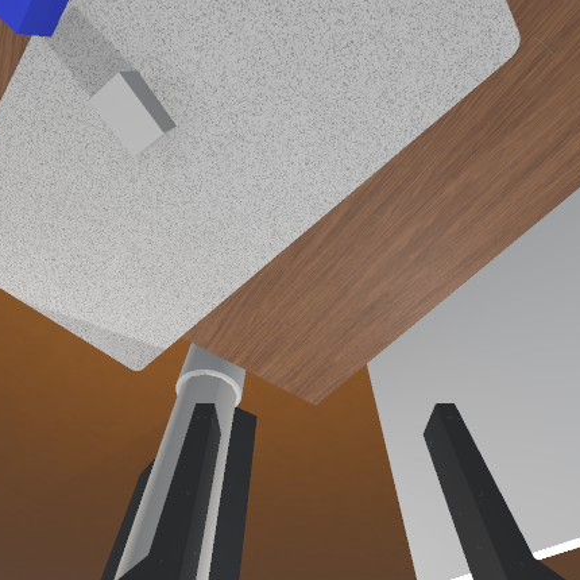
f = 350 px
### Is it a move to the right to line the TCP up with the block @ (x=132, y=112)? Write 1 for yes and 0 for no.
0

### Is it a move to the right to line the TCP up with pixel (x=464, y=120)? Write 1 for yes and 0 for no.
1

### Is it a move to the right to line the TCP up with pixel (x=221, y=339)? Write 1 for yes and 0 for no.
0

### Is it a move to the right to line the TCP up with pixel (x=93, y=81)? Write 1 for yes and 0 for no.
0

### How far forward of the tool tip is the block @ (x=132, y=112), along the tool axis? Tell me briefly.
Around 22.9 centimetres forward.

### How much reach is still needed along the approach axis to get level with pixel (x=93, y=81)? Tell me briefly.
About 26.7 centimetres, forward only.

